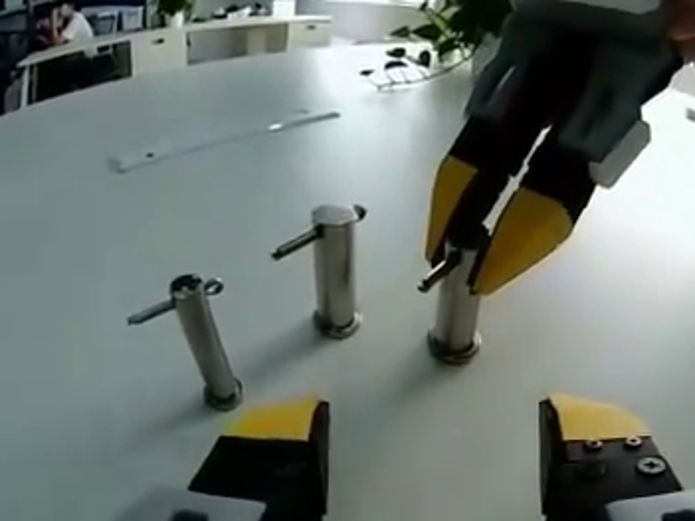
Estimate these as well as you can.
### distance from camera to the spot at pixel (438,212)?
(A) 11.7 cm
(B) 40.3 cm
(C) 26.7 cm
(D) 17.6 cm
D

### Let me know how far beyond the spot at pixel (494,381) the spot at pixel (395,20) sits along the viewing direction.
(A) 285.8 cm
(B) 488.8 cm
A

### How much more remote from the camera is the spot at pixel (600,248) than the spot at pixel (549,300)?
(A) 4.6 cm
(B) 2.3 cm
A

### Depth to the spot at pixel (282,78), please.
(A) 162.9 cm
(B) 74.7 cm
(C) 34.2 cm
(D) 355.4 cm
B

